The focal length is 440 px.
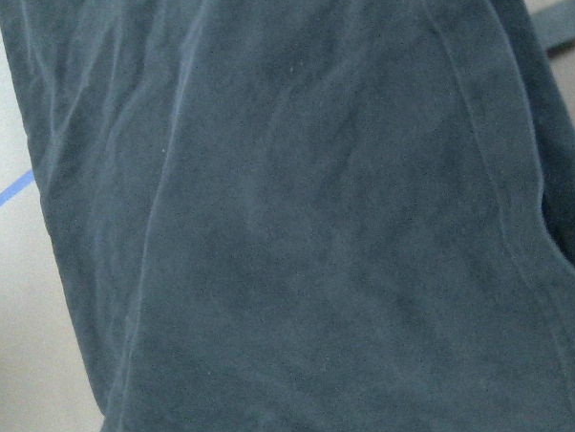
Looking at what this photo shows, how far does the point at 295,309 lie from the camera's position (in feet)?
0.768

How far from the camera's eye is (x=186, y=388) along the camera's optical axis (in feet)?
0.876

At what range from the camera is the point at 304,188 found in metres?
0.226

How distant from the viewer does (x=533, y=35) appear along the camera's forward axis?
0.167 meters

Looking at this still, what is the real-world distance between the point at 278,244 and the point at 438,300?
86 mm

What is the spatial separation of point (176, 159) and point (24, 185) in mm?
180

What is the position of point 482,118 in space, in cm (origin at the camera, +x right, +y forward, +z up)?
(8.0, 18.0, 4.0)

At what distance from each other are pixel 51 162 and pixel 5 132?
74mm

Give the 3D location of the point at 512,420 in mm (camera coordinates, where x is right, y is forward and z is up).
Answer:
(93, 183, -84)

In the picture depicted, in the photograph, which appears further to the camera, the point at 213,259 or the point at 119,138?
the point at 119,138

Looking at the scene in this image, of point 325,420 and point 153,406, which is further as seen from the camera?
point 153,406

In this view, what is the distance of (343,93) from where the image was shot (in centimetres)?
21.1

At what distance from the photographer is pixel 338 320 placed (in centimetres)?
22.1

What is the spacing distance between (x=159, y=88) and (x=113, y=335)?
0.582 ft

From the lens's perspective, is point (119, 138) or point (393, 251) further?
point (119, 138)

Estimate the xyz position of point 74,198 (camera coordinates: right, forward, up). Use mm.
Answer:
(-158, 327, 13)

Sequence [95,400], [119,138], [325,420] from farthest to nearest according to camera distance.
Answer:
[95,400]
[119,138]
[325,420]

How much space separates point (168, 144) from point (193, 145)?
3.0 centimetres

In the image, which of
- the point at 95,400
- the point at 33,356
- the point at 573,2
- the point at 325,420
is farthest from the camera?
the point at 33,356

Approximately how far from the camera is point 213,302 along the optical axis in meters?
0.257

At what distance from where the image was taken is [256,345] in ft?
0.815

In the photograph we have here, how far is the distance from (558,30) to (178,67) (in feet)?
0.654

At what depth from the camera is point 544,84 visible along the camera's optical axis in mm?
166
